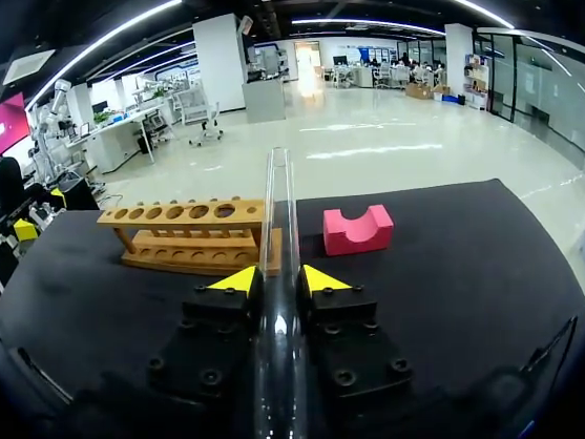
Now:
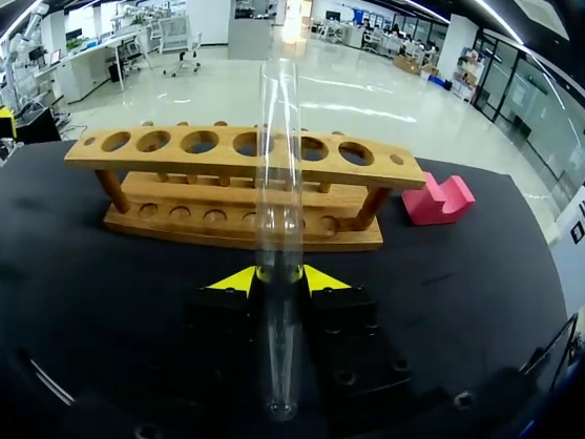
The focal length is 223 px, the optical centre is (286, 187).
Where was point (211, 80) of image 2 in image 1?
[235, 146]
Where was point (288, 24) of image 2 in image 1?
[302, 77]
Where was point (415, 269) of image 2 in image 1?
hidden
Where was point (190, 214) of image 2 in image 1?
[167, 254]
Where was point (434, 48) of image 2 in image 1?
[440, 66]
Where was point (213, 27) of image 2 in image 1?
[230, 93]
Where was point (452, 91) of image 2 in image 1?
[467, 105]
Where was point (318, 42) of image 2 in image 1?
[333, 90]
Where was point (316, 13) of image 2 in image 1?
[326, 60]
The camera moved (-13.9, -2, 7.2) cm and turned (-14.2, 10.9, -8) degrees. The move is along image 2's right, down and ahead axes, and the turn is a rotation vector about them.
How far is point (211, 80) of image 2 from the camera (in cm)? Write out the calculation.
Match in image 1: (235, 146)
Lens distortion: too large to triangulate
Depth ~ 245.1 cm
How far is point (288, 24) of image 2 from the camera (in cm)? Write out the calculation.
Match in image 1: (302, 77)
Lens distortion: too large to triangulate
Depth ~ 490.7 cm
